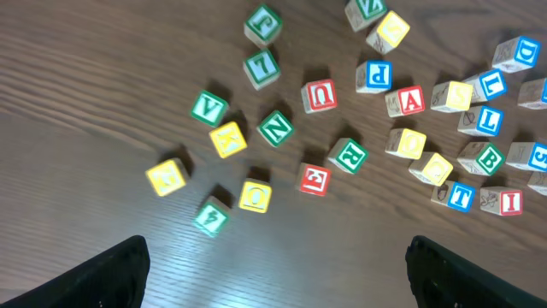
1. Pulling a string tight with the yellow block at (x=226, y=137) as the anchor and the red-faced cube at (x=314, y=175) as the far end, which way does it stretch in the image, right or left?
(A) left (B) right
(B)
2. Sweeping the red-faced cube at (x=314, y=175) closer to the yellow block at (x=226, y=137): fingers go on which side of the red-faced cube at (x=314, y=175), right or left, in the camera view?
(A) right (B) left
(A)
